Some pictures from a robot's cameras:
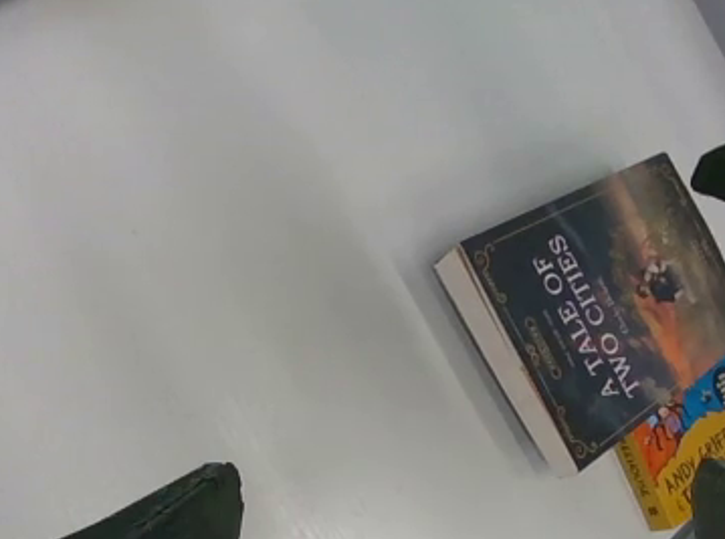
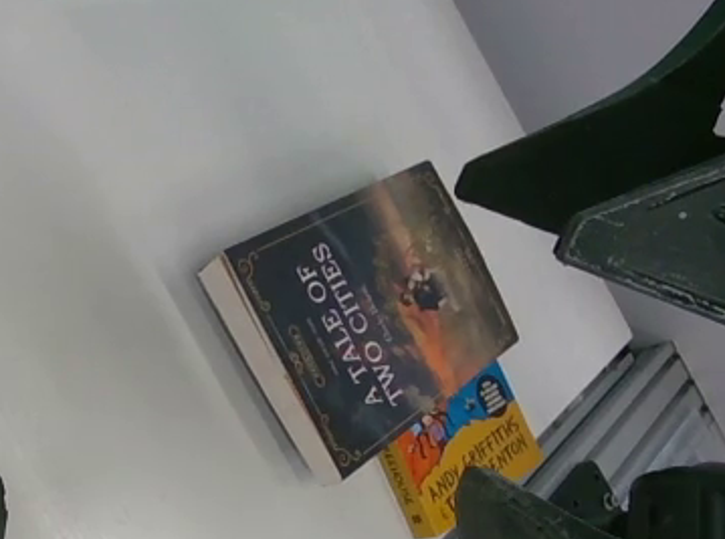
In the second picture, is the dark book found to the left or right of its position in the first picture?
Left
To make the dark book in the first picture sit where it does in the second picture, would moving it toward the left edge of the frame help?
Yes
